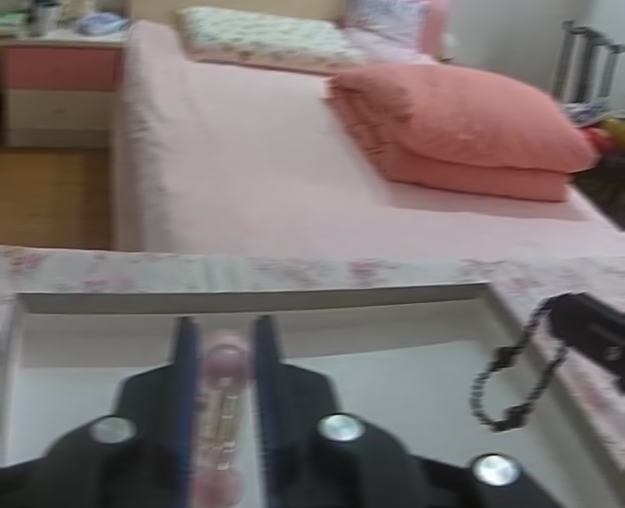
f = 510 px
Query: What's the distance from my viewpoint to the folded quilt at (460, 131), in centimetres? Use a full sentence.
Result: The distance between the camera and the folded quilt at (460, 131) comes out to 119 cm.
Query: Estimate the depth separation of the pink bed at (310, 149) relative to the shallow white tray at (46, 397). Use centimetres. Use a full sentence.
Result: The depth of the pink bed at (310, 149) minus the depth of the shallow white tray at (46, 397) comes out to 105 cm.
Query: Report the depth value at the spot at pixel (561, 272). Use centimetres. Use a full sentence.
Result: The photo places the spot at pixel (561, 272) at a depth of 49 cm.
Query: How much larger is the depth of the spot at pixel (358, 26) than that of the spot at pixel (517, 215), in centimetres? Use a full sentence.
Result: The depth of the spot at pixel (358, 26) minus the depth of the spot at pixel (517, 215) comes out to 75 cm.
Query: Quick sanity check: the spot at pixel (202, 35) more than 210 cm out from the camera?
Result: No.
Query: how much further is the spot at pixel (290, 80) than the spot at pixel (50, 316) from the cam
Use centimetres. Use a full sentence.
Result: The difference in camera distance, the spot at pixel (290, 80) minus the spot at pixel (50, 316), is 141 cm.
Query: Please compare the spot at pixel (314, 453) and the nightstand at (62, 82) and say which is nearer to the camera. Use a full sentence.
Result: In the comparison between the spot at pixel (314, 453) and the nightstand at (62, 82), the closer to the camera is the spot at pixel (314, 453).
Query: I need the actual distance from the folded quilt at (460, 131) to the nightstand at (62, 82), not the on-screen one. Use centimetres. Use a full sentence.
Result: Taking depth into account, the folded quilt at (460, 131) and the nightstand at (62, 82) are 138 cm apart.
